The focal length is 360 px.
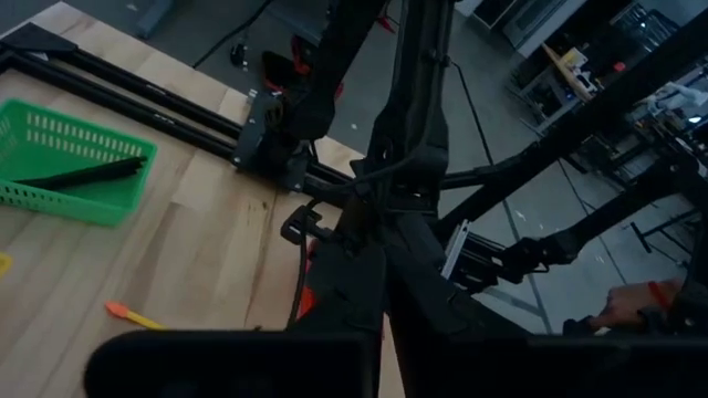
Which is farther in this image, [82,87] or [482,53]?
[482,53]

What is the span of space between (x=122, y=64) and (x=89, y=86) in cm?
9.6

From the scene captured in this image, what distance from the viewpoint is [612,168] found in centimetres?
491.2

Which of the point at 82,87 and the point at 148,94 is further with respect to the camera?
the point at 148,94

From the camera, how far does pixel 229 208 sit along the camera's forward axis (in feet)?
1.77

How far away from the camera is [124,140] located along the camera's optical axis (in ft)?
1.47

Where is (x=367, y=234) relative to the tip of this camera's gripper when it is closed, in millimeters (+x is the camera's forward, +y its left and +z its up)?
(279, -2, -16)

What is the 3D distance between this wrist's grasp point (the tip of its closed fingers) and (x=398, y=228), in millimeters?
241

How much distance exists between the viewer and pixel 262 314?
1.545 ft

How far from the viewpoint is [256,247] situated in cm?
52.6

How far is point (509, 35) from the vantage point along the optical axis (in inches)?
228.07

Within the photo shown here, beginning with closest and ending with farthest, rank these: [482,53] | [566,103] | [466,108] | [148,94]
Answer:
[148,94] → [466,108] → [566,103] → [482,53]

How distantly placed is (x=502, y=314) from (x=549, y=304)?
0.62 metres

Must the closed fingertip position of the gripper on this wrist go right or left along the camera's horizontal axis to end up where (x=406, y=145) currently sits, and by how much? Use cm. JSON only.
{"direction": "right", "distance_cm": 3.7}

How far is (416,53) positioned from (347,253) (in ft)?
0.73

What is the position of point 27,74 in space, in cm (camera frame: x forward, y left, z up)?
(48.1, 44.6, 17.3)

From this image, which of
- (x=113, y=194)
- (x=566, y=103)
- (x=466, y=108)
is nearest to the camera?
(x=113, y=194)

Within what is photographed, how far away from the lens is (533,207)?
11.456 feet

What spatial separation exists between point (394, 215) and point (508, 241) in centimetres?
277.4

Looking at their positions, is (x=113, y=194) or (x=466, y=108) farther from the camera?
(x=466, y=108)

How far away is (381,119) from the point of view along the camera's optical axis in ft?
1.19

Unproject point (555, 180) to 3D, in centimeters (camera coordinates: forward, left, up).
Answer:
(435.4, -244.1, 26.4)

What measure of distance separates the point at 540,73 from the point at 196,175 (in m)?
5.82

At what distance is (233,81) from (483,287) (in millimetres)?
1803

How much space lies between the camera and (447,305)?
0.07 meters

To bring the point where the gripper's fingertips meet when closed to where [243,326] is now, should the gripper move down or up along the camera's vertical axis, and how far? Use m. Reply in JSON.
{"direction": "down", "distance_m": 0.137}

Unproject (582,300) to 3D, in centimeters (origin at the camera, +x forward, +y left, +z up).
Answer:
(295.3, -188.1, -81.4)
